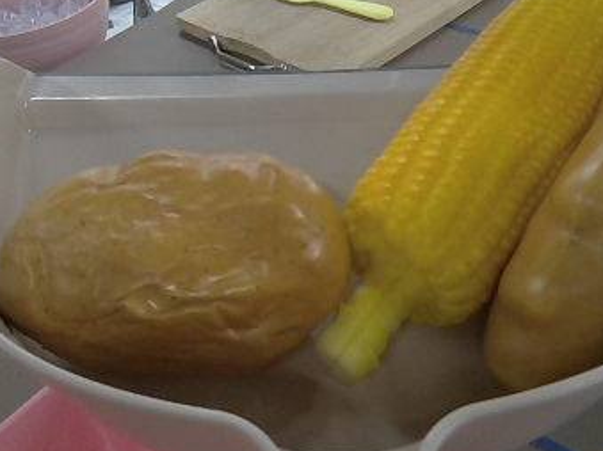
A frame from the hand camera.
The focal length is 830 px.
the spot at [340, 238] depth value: 19.8 centimetres
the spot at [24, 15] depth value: 101.9 centimetres
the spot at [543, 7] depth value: 21.6 centimetres
